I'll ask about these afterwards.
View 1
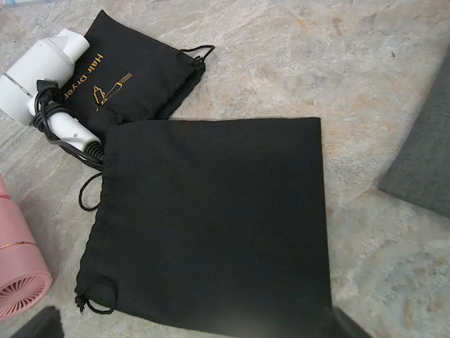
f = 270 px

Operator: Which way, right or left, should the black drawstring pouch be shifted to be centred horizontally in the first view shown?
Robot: Right.
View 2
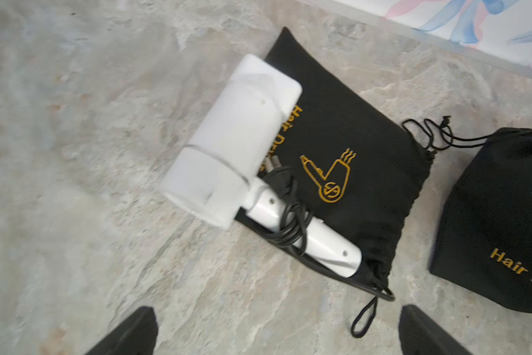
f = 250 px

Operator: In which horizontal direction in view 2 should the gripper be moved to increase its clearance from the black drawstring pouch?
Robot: Left.
